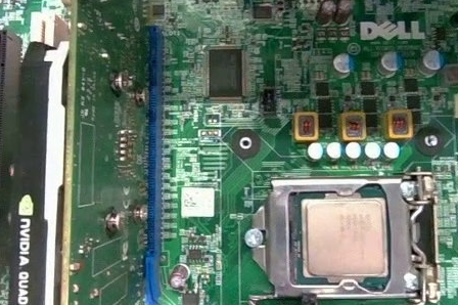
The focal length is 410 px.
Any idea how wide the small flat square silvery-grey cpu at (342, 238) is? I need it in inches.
About 1.2 in.

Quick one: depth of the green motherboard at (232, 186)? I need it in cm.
About 16.4 cm.

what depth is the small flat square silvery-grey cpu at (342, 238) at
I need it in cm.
About 15.6 cm.

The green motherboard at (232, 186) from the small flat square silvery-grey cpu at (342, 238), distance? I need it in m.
About 0.048 m.

